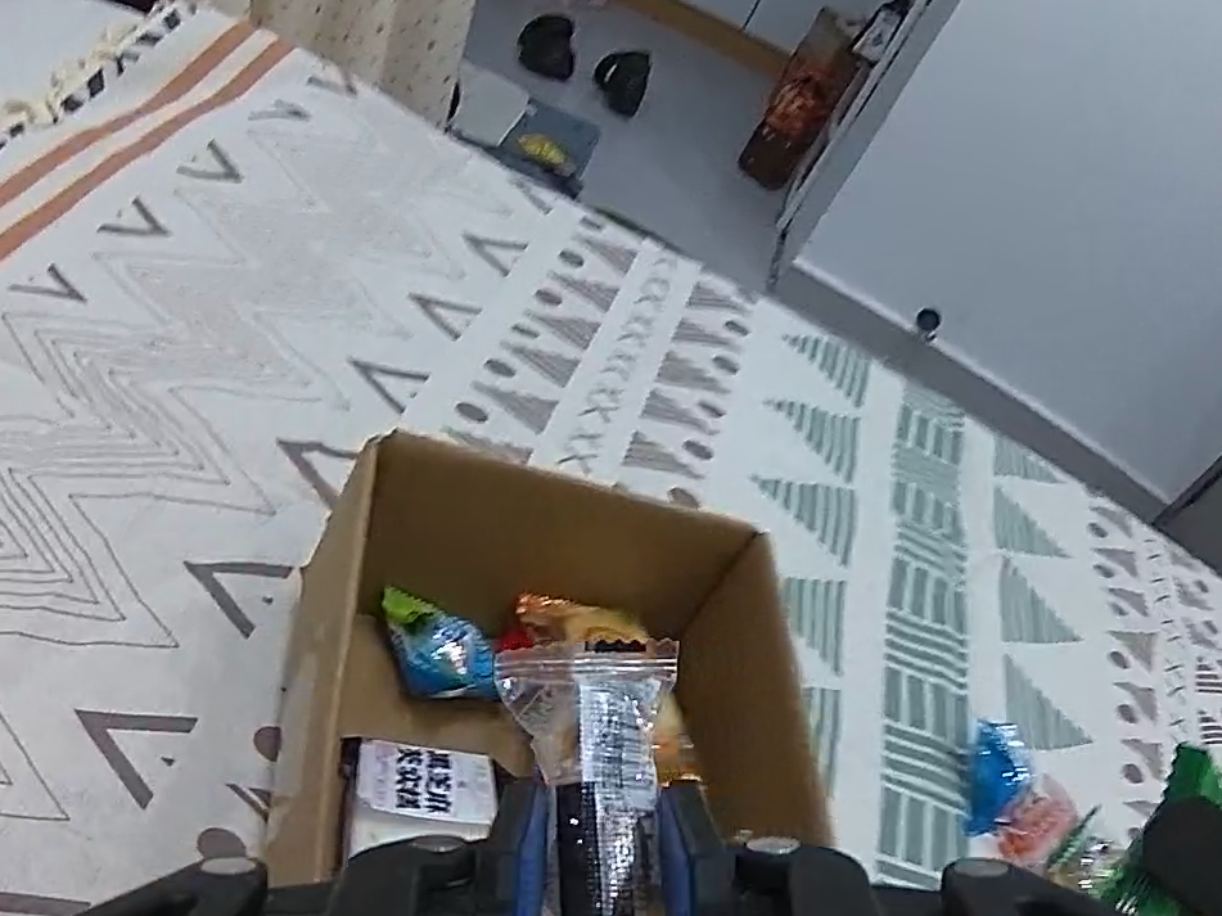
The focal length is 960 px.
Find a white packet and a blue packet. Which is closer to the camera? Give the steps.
White packet: at (422, 788), depth ≈ 30.8 cm
Blue packet: at (436, 650), depth ≈ 34.3 cm
Depths: 30.8 < 34.3
Closer to the camera: white packet
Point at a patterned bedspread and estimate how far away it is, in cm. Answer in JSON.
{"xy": [36, 437], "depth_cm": 37.1}
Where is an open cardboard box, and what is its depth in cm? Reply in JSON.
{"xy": [409, 513], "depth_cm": 33.9}
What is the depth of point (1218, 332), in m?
1.393
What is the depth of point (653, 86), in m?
1.985
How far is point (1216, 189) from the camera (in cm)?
123.1
